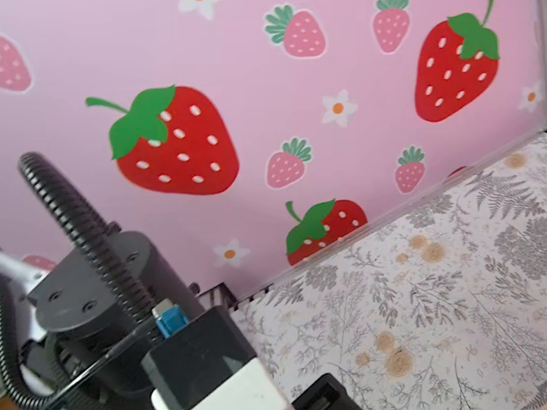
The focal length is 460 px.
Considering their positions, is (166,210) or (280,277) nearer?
(166,210)

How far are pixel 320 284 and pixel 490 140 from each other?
0.43 meters

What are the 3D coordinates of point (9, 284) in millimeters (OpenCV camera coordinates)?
(-177, 51, 384)

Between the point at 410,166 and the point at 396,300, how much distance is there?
266 millimetres

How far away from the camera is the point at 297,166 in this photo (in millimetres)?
809

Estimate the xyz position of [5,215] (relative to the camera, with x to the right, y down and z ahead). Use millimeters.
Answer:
(-364, 11, 774)

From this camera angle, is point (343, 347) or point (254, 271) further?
point (254, 271)

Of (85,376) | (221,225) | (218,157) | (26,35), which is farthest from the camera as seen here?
(221,225)

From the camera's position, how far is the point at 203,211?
0.82 metres

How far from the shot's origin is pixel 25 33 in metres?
0.65

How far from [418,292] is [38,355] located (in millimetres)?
496

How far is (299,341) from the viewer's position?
2.410ft

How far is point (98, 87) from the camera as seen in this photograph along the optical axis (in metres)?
0.70

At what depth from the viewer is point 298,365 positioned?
70.6 cm

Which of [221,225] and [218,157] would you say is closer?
[218,157]

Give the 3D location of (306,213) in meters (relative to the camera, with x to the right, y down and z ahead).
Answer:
(0.067, 0.013, 0.860)

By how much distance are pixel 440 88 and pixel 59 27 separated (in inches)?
22.38

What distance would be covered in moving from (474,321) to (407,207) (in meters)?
0.29

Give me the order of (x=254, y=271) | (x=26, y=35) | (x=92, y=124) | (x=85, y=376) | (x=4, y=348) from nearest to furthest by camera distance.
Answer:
(x=85, y=376)
(x=4, y=348)
(x=26, y=35)
(x=92, y=124)
(x=254, y=271)

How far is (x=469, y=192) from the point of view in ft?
2.55

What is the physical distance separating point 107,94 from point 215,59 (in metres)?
0.15

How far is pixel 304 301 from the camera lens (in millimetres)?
789

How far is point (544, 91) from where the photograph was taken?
0.81m
